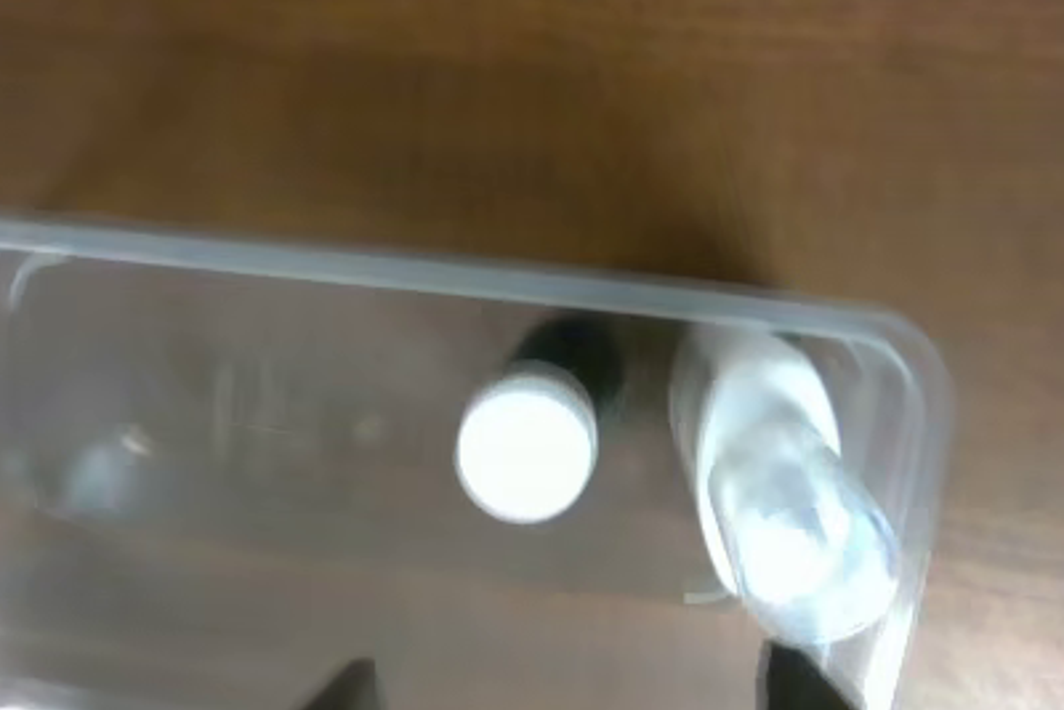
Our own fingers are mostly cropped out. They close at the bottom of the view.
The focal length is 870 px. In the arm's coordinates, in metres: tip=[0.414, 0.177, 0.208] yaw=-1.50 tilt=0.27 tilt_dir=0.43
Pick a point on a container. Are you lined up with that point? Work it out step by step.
Container: at (86, 501)
Going straight down, the gripper lands at: (581, 473)
Error right in the image ≈ -0.198 m
Error up in the image ≈ -0.053 m
Image right, in the arm's axes = (cos(yaw), sin(yaw)) = (cos(-1.50), sin(-1.50)) = (0.071, -0.997)
Image up, in the arm's axes = (-sin(yaw), cos(yaw)) = (0.997, 0.071)
Move = error right × image right + error up × image up = -0.198 × (0.071, -0.997) + (-0.053) × (0.997, 0.071) = (-0.067, 0.194) m
Goal = tip + move = (0.414, 0.177) + (-0.067, 0.194) = (0.347, 0.371) m
Length of the move = √((-0.067)² + 0.194²) = 0.205 m
Lined up (within 0.02 m)? 0.205 ≥ 0.02, so no
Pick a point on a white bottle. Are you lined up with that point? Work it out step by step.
White bottle: at (786, 527)
Going straight down, the gripper lands at: (581, 473)
Error right in the image ≈ 0.044 m
Error up in the image ≈ -0.008 m
Image right, in the arm's axes = (cos(yaw), sin(yaw)) = (cos(-1.50), sin(-1.50)) = (0.071, -0.997)
Image up, in the arm's axes = (-sin(yaw), cos(yaw)) = (0.997, 0.071)
Move = error right × image right + error up × image up = 0.044 × (0.071, -0.997) + (-0.008) × (0.997, 0.071) = (-0.005, -0.044) m
Goal = tip + move = (0.414, 0.177) + (-0.005, -0.044) = (0.409, 0.133) m
Length of the move = √((-0.005)² + (-0.044)²) = 0.044 m
Lined up (within 0.02 m)? 0.044 ≥ 0.02, so no
